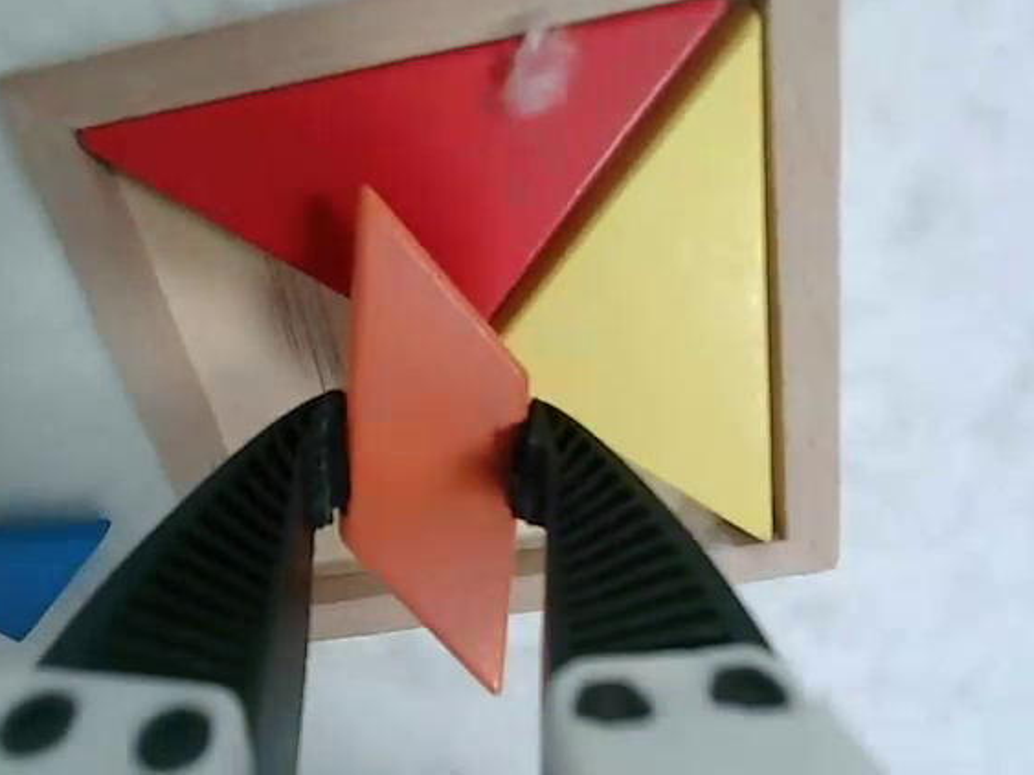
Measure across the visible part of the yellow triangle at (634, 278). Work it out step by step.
Actual span ≈ 3.5 cm
Edges: (543, 281), (767, 276)
Span in the image = √((767 − 543)² + (281 − 276)²) = 224 px
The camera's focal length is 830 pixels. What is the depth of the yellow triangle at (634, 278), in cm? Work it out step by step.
Distance = focal length × actual span / span in the image = 830 × 3.5 / 224 = 13.0 cm
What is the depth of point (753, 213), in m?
0.126
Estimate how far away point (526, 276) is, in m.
0.133
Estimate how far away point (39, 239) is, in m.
0.137
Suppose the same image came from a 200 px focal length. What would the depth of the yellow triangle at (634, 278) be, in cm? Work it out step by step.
Distance = focal length × actual span / span in the image = 200 × 3.5 / 224 = 3.1 cm
